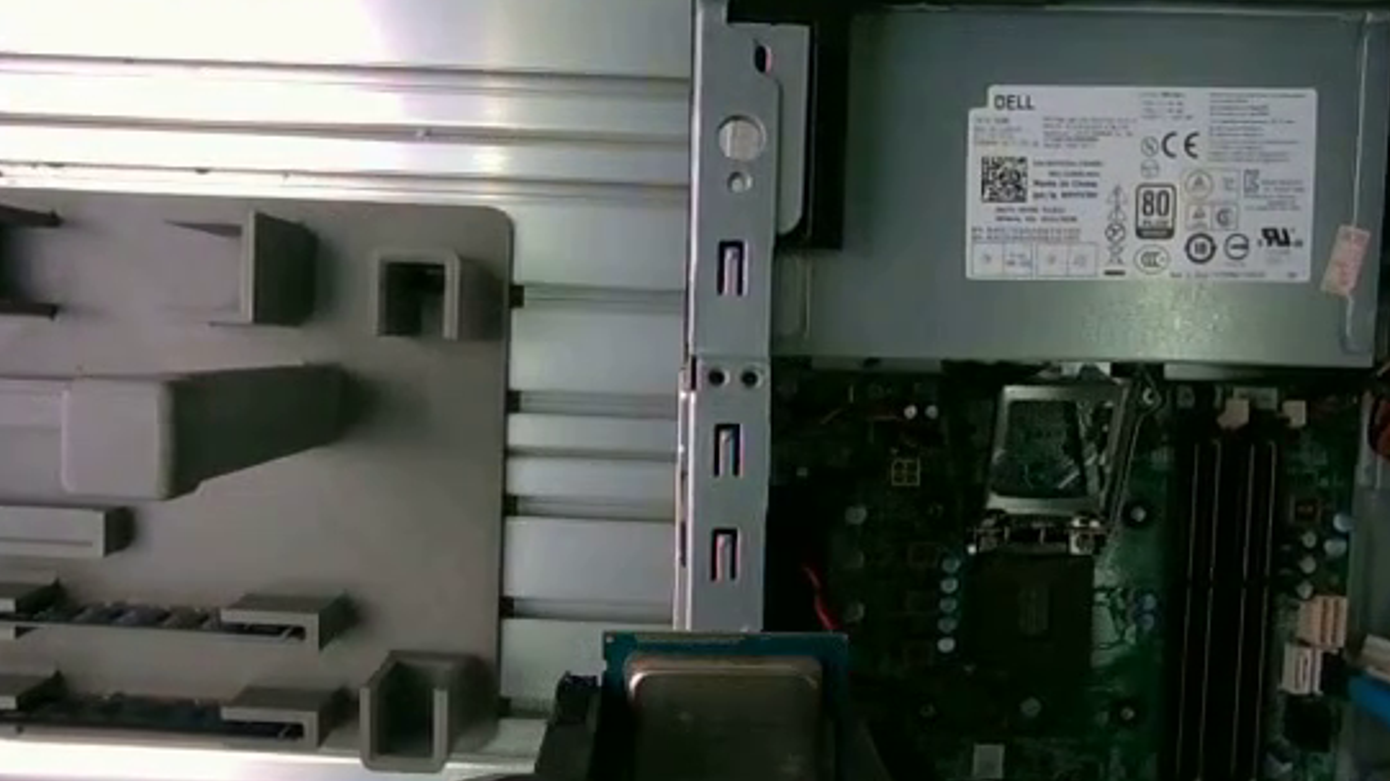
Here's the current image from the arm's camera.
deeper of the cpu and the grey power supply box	grey power supply box
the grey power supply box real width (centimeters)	7.7
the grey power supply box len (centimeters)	12.1
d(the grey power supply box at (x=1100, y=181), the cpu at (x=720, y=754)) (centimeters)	15.1
